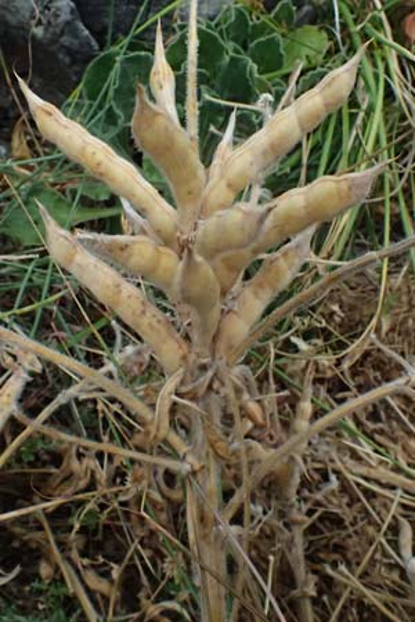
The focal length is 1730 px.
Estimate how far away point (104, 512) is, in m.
0.537
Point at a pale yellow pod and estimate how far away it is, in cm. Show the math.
Location: (103, 165)
Edge pixels: (18, 79), (176, 230)
Span in pixels = sqrt((176 - 18)^2 + (230 - 79)^2) = 219 px
Real span: about 5.4 cm
Distance from the camera = focal length * real span / span in pixels = 1730 * 5.4 / 219 = 42.7 cm
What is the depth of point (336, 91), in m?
0.425
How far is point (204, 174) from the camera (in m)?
0.431
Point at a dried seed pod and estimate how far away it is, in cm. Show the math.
Location: (296, 217)
Edge pixels: (215, 271), (382, 165)
Span in pixels = sqrt((382 - 215)^2 + (271 - 165)^2) = 198 px
Real span: about 4.8 cm
Distance from the camera = focal length * real span / span in pixels = 1730 * 4.8 / 198 = 41.9 cm
